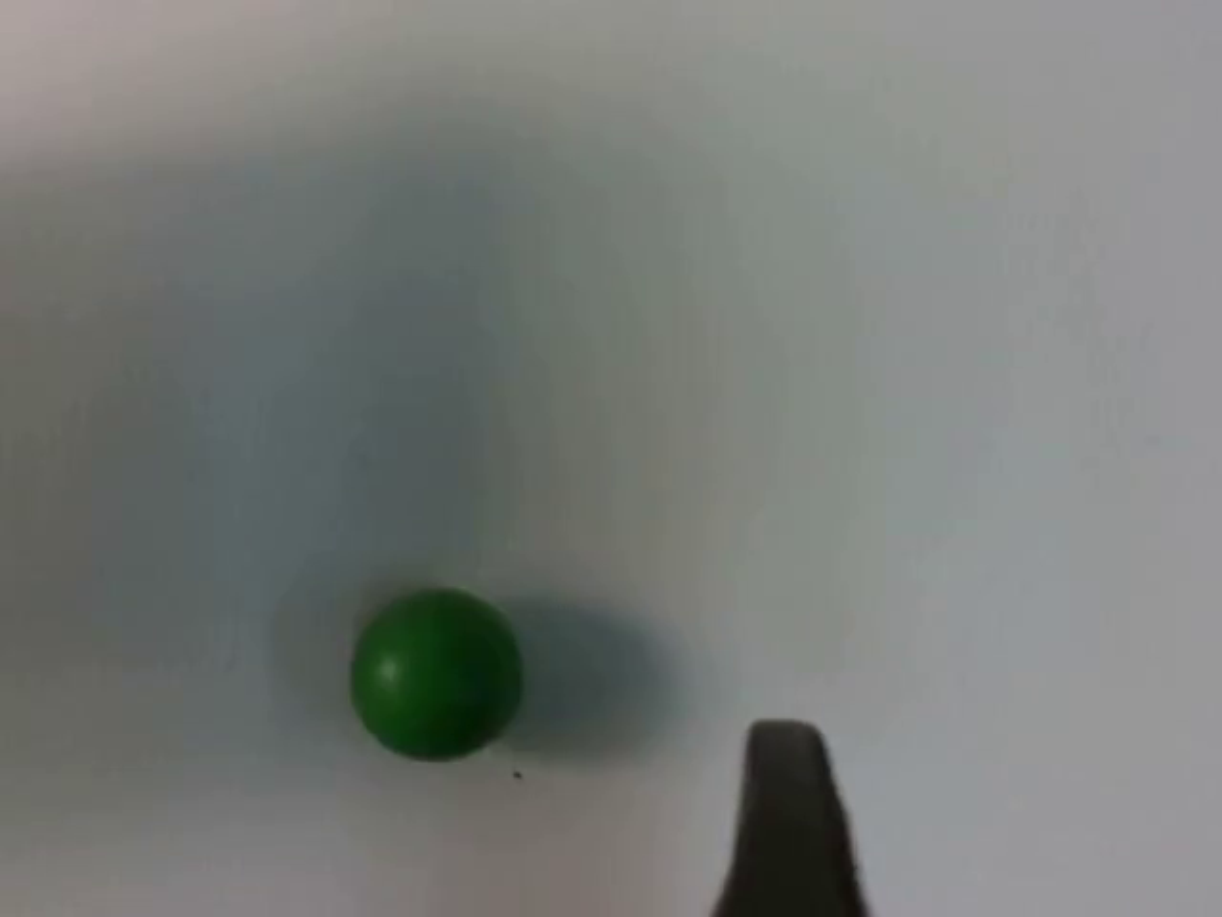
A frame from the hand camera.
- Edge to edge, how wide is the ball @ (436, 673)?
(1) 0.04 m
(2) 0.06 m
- (1)
